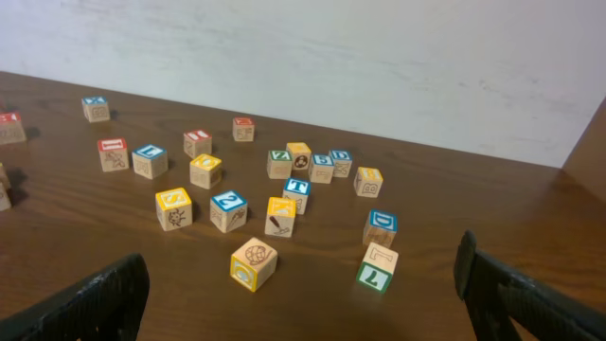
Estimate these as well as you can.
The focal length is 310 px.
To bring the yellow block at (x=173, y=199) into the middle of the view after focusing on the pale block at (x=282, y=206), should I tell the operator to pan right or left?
left

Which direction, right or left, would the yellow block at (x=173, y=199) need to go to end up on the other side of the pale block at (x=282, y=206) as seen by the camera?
right

